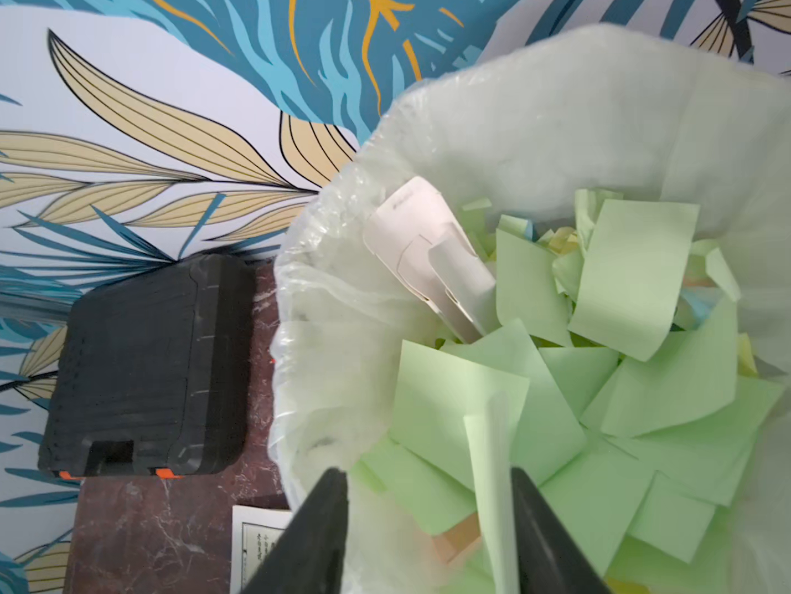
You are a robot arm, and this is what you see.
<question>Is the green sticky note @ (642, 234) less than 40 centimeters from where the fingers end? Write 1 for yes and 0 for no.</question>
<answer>1</answer>
